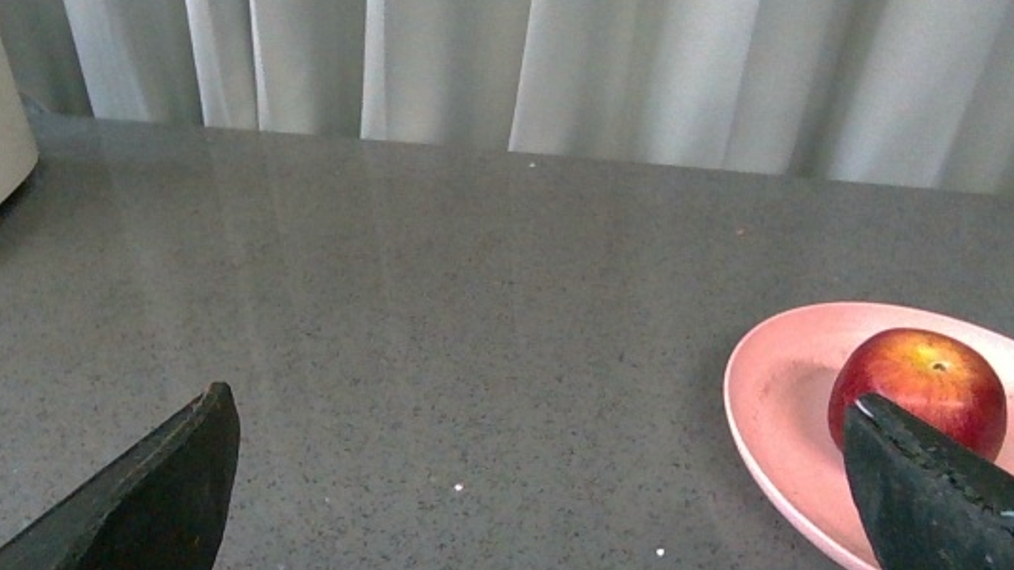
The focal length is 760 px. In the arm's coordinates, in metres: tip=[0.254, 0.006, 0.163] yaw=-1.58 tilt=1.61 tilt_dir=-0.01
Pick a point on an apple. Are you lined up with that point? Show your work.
Apple: at (926, 370)
Where the gripper would land, going straight down: below the image
Error right in the image ≈ 0.223 m
Error up in the image ≈ 0.220 m
Image right, in the arm's axes = (cos(yaw), sin(yaw)) = (cos(-1.58), sin(-1.58)) = (-0.009, -1.000)
Image up, in the arm's axes = (-sin(yaw), cos(yaw)) = (1.000, -0.009)
Move = error right × image right + error up × image up = 0.223 × (-0.009, -1.000) + 0.220 × (1.000, -0.009) = (0.218, -0.225) m
Target = tip + move = (0.254, 0.006) + (0.218, -0.225) = (0.472, -0.219) m
Distance to move = √(0.218² + (-0.225)²) = 0.313 m
Lined up (within 0.02 m)? 0.313 ≥ 0.02, so no
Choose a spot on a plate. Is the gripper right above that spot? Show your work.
Plate: at (782, 368)
Where the gripper would land, going straight down: below the image
Error right in the image ≈ 0.195 m
Error up in the image ≈ 0.302 m
Image right, in the arm's axes = (cos(yaw), sin(yaw)) = (cos(-1.58), sin(-1.58)) = (-0.009, -1.000)
Image up, in the arm's axes = (-sin(yaw), cos(yaw)) = (1.000, -0.009)
Move = error right × image right + error up × image up = 0.195 × (-0.009, -1.000) + 0.302 × (1.000, -0.009) = (0.300, -0.198) m
Target = tip + move = (0.254, 0.006) + (0.300, -0.198) = (0.554, -0.192) m
Distance to move = √(0.300² + (-0.198)²) = 0.359 m
Lined up (within 0.02 m)? 0.359 ≥ 0.02, so no
